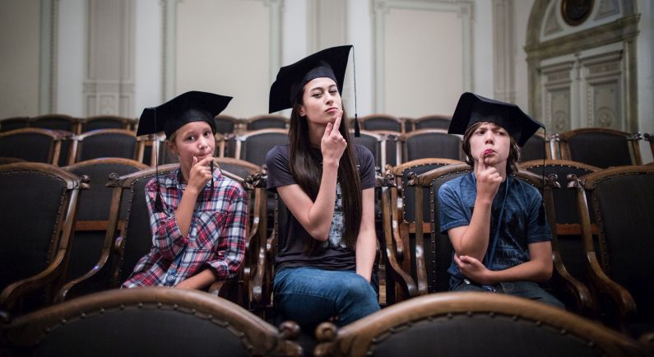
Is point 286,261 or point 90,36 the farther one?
point 90,36

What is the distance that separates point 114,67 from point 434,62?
4830mm

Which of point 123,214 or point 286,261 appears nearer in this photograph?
point 286,261

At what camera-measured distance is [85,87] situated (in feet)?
21.4

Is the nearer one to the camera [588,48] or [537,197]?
[537,197]

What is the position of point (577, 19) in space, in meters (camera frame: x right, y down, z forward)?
(3.57, -2.26, 6.54)

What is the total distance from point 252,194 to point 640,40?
5212mm

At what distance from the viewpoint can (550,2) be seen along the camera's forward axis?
7.01 meters

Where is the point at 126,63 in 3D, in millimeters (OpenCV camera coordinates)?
(-2873, -1643, 6586)

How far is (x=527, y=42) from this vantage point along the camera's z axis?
24.1 ft

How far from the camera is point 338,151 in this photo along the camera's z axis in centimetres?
145

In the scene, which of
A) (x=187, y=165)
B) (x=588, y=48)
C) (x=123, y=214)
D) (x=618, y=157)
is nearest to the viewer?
(x=187, y=165)

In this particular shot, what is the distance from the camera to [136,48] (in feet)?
21.7

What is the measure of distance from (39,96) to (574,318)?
289 inches

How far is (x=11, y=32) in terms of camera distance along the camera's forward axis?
252 inches

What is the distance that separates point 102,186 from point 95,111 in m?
4.67

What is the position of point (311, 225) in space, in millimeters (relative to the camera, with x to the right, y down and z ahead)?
(-51, 153, 1491)

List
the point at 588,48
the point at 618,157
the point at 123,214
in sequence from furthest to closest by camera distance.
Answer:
1. the point at 588,48
2. the point at 618,157
3. the point at 123,214

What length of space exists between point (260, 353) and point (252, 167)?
1.57 m

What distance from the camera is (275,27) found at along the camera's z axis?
22.7ft

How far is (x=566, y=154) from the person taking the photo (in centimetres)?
354

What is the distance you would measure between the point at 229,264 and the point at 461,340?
3.34ft

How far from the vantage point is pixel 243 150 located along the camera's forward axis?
352cm
